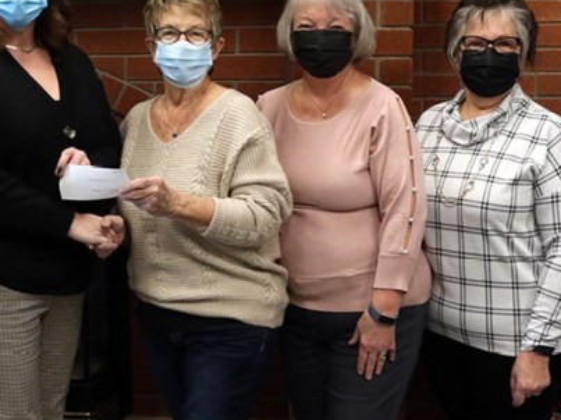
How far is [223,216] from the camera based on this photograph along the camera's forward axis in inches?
81.0

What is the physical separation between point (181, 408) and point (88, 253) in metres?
0.44

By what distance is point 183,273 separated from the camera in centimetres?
216

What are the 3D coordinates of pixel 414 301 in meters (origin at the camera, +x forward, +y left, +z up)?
(2.30, -0.31, -0.21)

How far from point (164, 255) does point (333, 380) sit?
0.51m

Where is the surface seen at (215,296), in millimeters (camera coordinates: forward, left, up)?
(2141, 149, -196)

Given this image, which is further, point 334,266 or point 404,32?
point 404,32

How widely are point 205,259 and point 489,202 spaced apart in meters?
0.66

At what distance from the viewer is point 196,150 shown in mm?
2133

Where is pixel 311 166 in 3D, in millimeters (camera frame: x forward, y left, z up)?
(2237, -69, 103)

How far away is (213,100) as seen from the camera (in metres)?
2.18

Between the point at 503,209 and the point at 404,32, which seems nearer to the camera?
the point at 503,209

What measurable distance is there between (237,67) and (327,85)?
0.84 m

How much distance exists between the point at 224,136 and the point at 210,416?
0.64m

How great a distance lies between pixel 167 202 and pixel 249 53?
1194 millimetres

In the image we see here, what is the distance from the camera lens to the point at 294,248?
226 cm

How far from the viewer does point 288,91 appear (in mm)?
2374

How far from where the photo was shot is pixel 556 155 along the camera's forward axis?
7.40 ft

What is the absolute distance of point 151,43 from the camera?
7.30ft

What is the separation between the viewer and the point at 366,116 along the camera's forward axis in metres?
2.25
